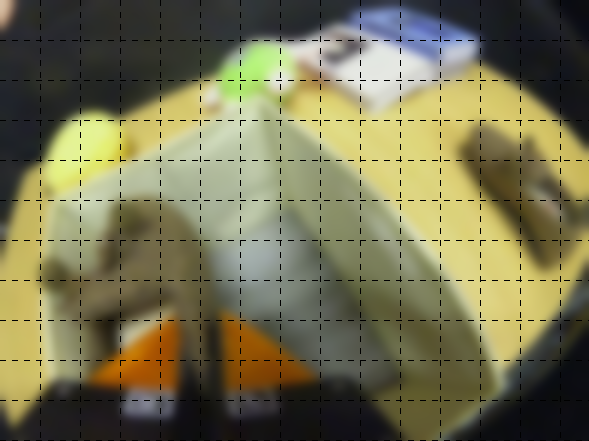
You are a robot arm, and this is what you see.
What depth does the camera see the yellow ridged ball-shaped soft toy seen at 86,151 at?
34.2 centimetres

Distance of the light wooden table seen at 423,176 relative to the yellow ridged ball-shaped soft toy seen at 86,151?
48.5 centimetres

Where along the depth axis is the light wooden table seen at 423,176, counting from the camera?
34.5 centimetres

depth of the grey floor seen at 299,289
28.6 centimetres

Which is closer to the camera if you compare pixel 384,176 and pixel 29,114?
pixel 384,176

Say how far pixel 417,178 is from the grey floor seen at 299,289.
21.1 centimetres

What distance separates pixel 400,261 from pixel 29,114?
84.4 centimetres

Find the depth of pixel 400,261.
14.9 centimetres

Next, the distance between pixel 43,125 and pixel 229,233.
67.2 centimetres

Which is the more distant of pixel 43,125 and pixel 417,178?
pixel 43,125

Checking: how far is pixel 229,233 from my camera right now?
31.1 centimetres

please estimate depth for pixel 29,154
53.9 centimetres

